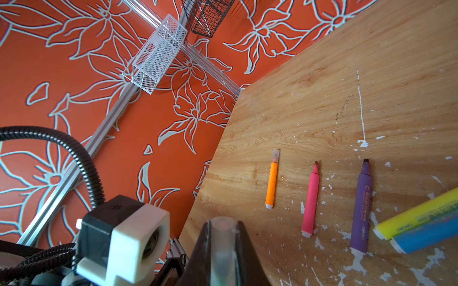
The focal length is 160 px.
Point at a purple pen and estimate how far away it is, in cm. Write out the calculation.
Position in the image: (361, 215)
Edges: (357, 251), (367, 159)
Apparent size = √((367 - 357)² + (251 - 159)²) = 93 px
Physical size ≈ 11.8 cm
Depth = focal length × physical size / apparent size = 160 × 11.8 / 93 = 20.3 cm
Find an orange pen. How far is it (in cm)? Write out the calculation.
Position in the image: (274, 165)
Edges: (268, 208), (276, 149)
Apparent size = √((276 - 268)² + (208 - 149)²) = 60 px
Physical size ≈ 13.6 cm
Depth = focal length × physical size / apparent size = 160 × 13.6 / 60 = 36.3 cm
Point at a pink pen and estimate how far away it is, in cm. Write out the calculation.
Position in the image: (312, 194)
Edges: (306, 236), (317, 163)
Apparent size = √((317 - 306)² + (236 - 163)²) = 74 px
Physical size ≈ 11.9 cm
Depth = focal length × physical size / apparent size = 160 × 11.9 / 74 = 25.7 cm
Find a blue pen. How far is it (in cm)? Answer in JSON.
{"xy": [409, 244], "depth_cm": 16.5}
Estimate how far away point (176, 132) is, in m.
0.722
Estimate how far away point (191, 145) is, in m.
0.749
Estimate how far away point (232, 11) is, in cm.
57.2
